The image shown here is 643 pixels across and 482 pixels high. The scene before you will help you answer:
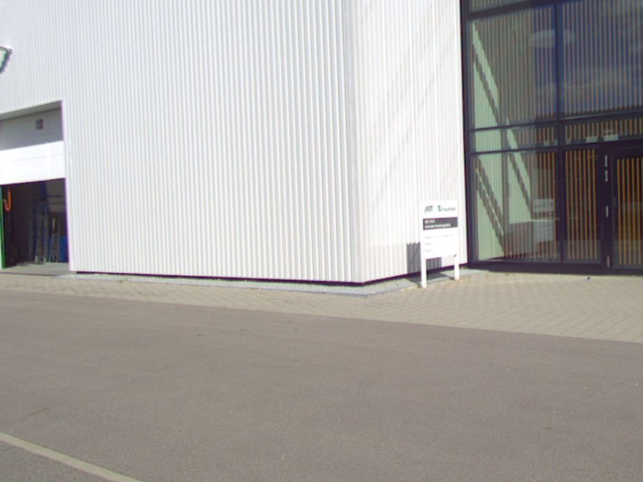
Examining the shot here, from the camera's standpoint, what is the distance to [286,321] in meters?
9.09

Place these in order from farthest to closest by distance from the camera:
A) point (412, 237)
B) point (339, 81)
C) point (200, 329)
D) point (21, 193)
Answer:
point (21, 193), point (412, 237), point (339, 81), point (200, 329)

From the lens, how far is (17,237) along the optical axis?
25565mm

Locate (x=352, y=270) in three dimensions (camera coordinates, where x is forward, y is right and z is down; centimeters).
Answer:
(1161, 57, 49)

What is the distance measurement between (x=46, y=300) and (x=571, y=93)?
10.8m

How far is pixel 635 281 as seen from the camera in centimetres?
1124

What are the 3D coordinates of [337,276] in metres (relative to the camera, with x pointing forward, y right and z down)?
(11.84, 0.31, 0.61)

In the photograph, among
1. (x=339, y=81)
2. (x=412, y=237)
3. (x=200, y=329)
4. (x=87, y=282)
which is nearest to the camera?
(x=200, y=329)

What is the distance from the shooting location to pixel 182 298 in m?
12.1

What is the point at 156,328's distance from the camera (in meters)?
9.30

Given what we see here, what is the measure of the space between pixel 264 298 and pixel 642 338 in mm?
6313

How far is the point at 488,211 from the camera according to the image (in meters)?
15.2

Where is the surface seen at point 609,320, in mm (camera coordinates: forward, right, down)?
(7666, 3452, 929)

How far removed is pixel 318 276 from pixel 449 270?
3.39 metres

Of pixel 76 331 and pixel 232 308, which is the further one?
pixel 232 308

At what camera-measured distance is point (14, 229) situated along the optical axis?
25.6 metres

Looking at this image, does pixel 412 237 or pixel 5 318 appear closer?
pixel 5 318

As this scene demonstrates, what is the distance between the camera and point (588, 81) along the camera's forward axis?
40.8 feet

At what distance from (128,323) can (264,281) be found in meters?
3.75

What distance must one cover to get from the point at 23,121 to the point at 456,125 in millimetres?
13044

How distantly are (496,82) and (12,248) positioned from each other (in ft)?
57.8

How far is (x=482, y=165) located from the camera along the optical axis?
1491 centimetres
